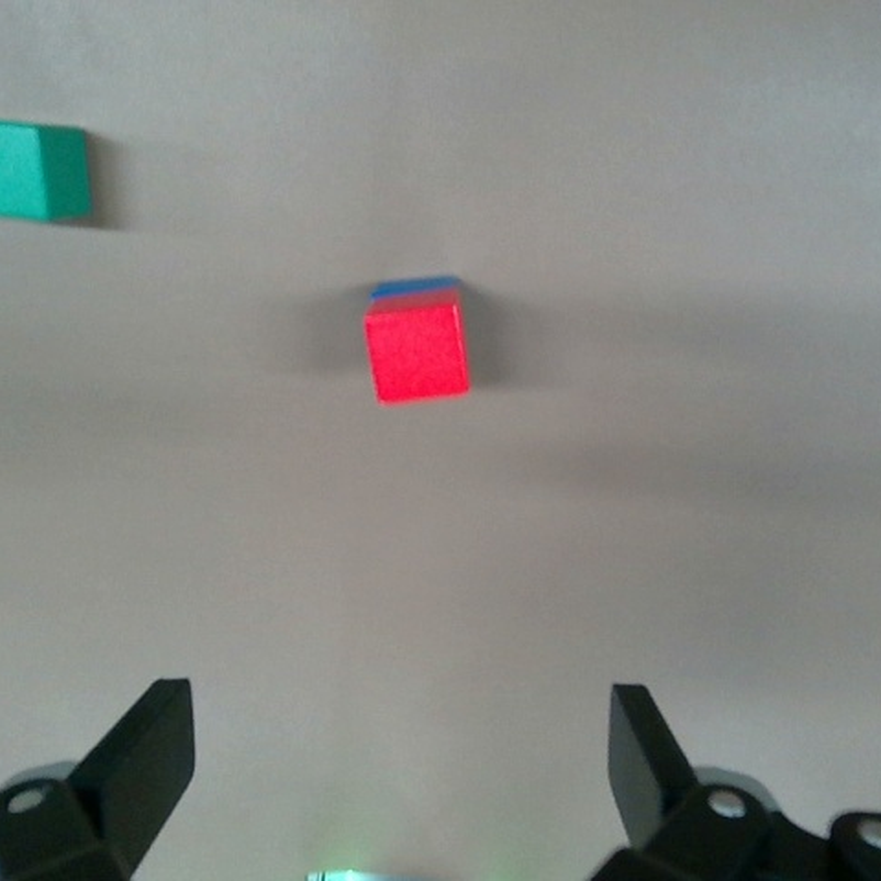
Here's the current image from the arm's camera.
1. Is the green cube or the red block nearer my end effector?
red block
